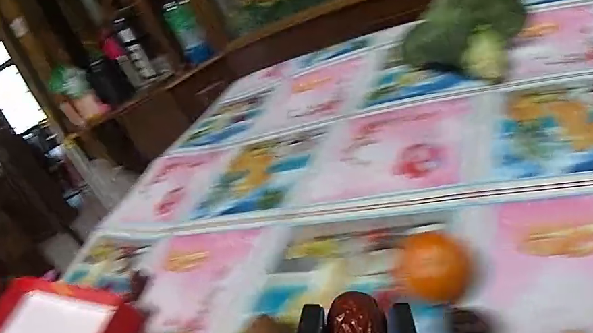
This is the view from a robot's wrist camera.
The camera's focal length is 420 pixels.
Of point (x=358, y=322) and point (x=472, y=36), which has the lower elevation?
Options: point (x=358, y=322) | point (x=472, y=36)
point (x=472, y=36)
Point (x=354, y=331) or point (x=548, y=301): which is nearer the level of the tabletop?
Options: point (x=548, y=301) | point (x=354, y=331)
point (x=548, y=301)
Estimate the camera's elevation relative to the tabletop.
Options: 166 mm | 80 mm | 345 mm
166 mm
